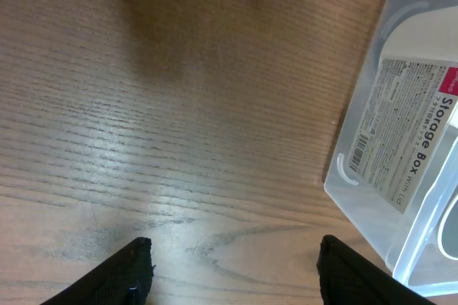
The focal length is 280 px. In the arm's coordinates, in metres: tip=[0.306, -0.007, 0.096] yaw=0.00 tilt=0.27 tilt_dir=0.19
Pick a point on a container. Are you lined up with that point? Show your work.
Container: at (424, 105)
Where the gripper would land: (190, 142)
Error right in the image ≈ 0.118 m
Error up in the image ≈ 0.036 m
Image right, in the arm's axes = (cos(yaw), sin(yaw)) = (cos(0.00), sin(0.00)) = (1.000, 0.000)
Image up, in the arm's axes = (-sin(yaw), cos(yaw)) = (0.000, 1.000)
Move = error right * image right + error up * image up = 0.118 * (1.000, 0.000) + 0.036 * (0.000, 1.000) = (0.118, 0.036) m
New position = tip + move = (0.306, -0.007) + (0.118, 0.036) = (0.424, 0.029) m
Distance to move = sqrt(0.118^2 + 0.036^2) = 0.123 m
Lined up (within 0.02 m)? 0.123 >= 0.02, so no
